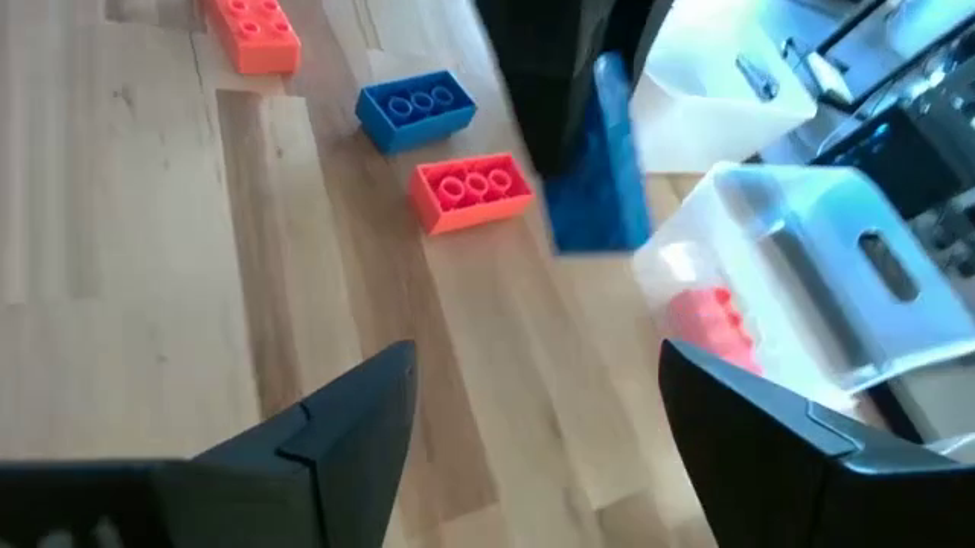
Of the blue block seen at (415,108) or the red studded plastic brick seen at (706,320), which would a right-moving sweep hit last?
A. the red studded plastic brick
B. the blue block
A.
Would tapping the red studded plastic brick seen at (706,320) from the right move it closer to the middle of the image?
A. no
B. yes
B.
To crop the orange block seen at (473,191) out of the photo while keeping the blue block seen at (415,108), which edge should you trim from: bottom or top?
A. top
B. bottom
B.
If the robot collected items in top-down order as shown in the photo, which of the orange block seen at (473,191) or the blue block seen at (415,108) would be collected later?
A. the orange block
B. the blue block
A.
